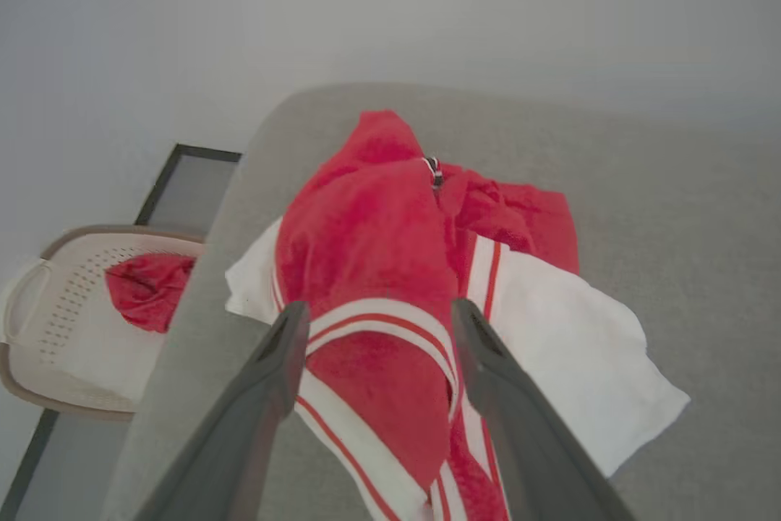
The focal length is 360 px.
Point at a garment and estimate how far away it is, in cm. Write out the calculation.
Position in the image: (147, 279)
Endpoints: (128, 321), (156, 253)
Apparent size = sqrt((156 - 128)^2 + (321 - 253)^2) = 74 px
Real size: about 11.1 cm
Depth = focal length * real size / apparent size = 360 * 11.1 / 74 = 54.0 cm
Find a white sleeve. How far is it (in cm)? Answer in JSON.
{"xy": [250, 302], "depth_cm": 25.2}
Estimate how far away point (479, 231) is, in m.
0.23
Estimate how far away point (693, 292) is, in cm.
25.0
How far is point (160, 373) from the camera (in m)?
0.25
